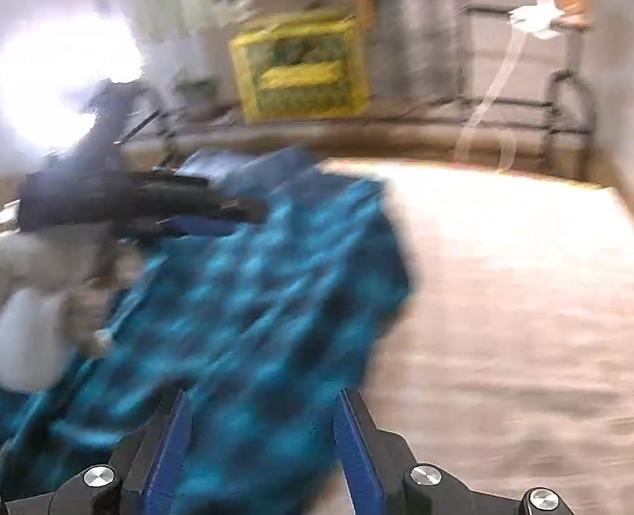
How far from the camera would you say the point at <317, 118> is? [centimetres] That's 116 cm.
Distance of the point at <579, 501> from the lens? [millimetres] About 237 mm from the camera.
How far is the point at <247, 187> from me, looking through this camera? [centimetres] Its depth is about 62 cm.
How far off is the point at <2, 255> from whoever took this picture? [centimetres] That's 17 cm.
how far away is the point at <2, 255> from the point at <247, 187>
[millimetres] About 460 mm, straight-line.
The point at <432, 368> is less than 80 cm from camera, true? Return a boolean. True
